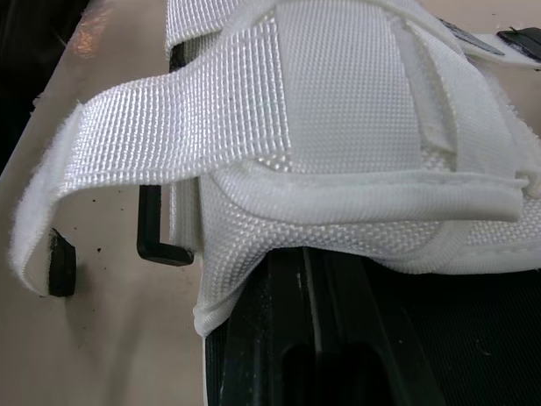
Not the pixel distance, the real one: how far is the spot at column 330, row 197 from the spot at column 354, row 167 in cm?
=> Close to 0.7 cm.
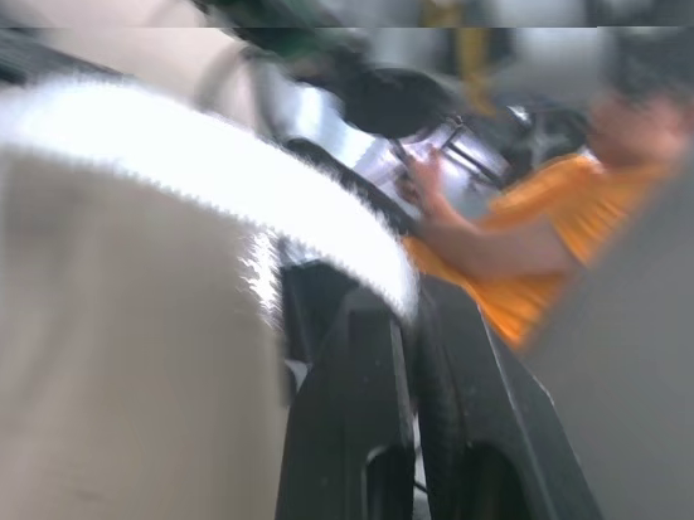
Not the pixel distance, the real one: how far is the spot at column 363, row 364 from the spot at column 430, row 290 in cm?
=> Close to 1.9 cm.
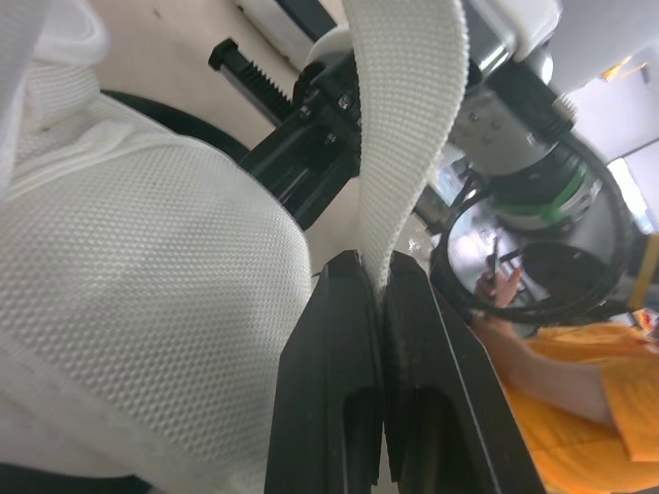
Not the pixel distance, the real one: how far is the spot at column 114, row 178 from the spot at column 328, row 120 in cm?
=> Close to 8.4 cm.
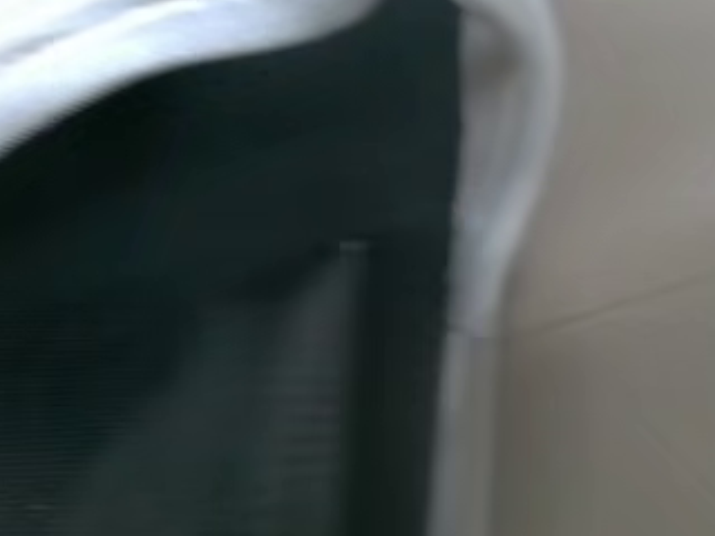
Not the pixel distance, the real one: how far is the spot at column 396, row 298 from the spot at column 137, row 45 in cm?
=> Close to 4.3 cm.
